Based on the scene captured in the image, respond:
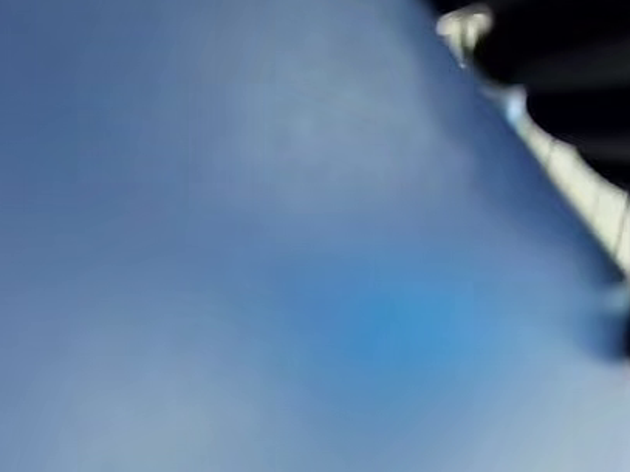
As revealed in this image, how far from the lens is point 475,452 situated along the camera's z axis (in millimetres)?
146

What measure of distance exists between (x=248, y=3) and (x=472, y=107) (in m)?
0.056

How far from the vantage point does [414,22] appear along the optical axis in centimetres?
8.5

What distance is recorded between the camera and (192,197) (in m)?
0.074

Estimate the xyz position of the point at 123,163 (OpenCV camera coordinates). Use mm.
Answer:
(-25, -9, 67)

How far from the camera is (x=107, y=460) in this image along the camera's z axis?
7.0 centimetres

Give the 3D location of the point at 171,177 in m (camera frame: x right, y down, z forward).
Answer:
(-0.020, -0.008, 0.072)

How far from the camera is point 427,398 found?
11.8 centimetres

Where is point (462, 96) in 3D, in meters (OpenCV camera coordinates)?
(0.032, -0.030, 0.100)

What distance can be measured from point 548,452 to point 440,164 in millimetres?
136

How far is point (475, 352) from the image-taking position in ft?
0.435

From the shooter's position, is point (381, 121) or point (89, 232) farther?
point (381, 121)

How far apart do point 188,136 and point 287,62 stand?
1.9cm

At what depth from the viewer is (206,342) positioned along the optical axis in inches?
3.12

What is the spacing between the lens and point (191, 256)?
77 mm

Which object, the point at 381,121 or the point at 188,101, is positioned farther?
the point at 381,121

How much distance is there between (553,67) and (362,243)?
49 millimetres

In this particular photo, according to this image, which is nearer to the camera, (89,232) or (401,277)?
(89,232)

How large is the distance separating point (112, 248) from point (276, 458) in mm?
51

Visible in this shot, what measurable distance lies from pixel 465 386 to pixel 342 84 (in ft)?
0.331

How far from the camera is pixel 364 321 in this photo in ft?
0.324
